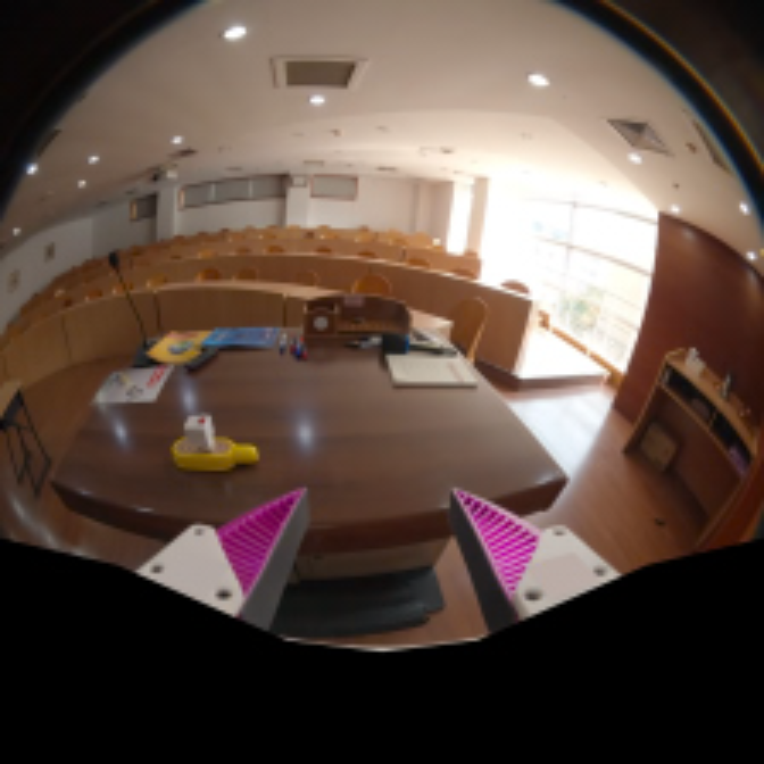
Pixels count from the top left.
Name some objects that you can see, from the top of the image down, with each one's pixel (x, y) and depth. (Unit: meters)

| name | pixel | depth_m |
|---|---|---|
| wooden chair | [305, 277] | 3.020 |
| wooden chair | [155, 281] | 3.208 |
| wooden chair | [373, 284] | 3.015 |
| wooden desk organizer | [342, 315] | 1.147 |
| wooden chair | [468, 318] | 2.475 |
| blue booklet | [223, 335] | 1.020 |
| yellow paper | [158, 349] | 0.839 |
| black microphone | [141, 359] | 0.771 |
| beige notebook | [404, 370] | 0.901 |
| yellow bottle | [226, 455] | 0.482 |

